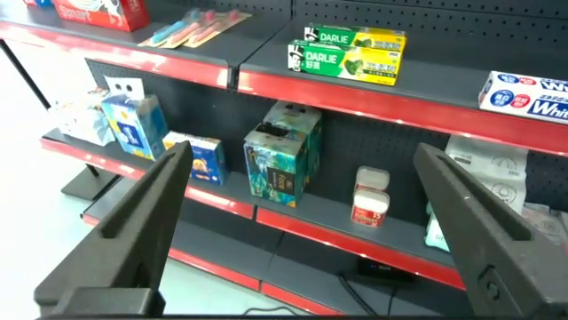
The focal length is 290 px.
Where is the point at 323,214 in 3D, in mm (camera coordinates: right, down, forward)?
(101, 130, 757)

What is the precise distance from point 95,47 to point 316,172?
61.5cm

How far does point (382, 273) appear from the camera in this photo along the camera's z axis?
98.2 cm

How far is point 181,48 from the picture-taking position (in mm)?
578

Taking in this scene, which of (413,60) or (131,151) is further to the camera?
(131,151)

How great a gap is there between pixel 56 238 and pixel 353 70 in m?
1.416

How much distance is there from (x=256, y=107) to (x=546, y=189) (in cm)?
80.3

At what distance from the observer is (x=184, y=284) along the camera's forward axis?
1070 mm

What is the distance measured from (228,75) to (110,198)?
978mm

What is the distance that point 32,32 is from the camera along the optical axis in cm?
67.9

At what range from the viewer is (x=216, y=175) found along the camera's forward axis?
0.795 meters

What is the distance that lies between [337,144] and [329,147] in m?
0.026

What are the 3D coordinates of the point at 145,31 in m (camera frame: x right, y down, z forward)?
(-0.311, -0.296, 0.647)

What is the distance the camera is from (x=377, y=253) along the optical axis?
693 mm

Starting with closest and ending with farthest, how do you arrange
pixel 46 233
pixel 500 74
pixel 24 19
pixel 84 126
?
pixel 500 74 < pixel 24 19 < pixel 84 126 < pixel 46 233

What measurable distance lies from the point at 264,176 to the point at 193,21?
0.393m

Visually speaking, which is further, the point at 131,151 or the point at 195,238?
the point at 195,238

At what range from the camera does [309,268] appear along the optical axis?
3.300 feet

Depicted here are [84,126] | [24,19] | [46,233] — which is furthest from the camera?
[46,233]

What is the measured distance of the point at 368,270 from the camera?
0.989 metres

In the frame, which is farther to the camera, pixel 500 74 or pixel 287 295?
pixel 287 295

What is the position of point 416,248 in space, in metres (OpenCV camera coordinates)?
(0.313, 0.199, 0.690)

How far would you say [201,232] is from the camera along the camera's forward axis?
1.096m
